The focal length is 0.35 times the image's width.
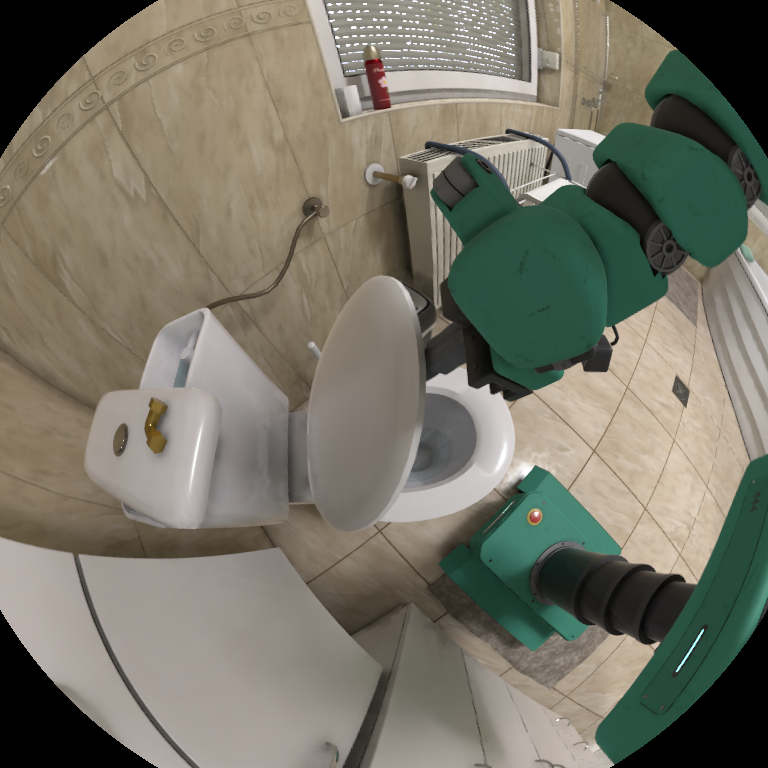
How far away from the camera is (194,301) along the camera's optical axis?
0.53 metres

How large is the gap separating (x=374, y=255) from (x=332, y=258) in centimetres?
16.8

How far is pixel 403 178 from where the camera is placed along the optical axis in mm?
529

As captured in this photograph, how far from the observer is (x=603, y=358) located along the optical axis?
0.16 meters

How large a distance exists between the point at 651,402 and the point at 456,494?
1.21m

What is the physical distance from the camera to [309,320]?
0.86 meters

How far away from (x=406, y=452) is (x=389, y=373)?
73mm

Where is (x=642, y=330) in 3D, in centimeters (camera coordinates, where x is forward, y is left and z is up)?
(100.5, -147.7, 30.6)

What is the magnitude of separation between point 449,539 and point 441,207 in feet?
3.16

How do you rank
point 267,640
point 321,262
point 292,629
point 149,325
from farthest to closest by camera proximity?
point 321,262 > point 149,325 > point 292,629 > point 267,640

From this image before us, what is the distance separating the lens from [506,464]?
0.52 metres

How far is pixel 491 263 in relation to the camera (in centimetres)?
8.3

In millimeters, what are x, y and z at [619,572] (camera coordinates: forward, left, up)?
(258, -419, -335)

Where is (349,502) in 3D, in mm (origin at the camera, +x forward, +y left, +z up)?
(301, 42, -143)

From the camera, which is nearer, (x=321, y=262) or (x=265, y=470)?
(x=265, y=470)

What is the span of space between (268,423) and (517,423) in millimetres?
872

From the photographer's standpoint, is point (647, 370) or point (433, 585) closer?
point (433, 585)

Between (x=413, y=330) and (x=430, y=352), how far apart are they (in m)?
0.03

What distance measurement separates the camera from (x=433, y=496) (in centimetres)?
51.3

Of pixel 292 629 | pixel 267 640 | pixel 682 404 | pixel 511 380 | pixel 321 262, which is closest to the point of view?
pixel 511 380

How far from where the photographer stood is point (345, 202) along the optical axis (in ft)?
2.06

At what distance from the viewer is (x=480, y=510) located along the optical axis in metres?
0.83

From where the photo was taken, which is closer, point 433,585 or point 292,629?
point 292,629
